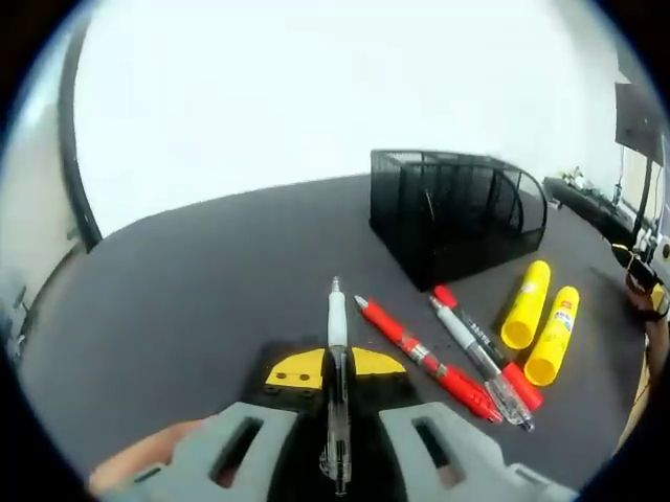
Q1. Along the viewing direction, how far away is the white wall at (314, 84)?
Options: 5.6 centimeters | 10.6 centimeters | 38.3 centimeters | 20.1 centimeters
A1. 38.3 centimeters

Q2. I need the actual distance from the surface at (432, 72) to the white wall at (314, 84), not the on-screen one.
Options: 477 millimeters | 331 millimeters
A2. 331 millimeters

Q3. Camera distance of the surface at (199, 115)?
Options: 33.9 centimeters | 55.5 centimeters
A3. 33.9 centimeters

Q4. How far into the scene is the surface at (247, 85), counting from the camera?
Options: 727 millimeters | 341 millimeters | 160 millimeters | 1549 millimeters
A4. 341 millimeters

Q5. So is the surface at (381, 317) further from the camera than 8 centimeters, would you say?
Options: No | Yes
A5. Yes

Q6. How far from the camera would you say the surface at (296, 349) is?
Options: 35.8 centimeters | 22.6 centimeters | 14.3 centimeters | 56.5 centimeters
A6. 14.3 centimeters

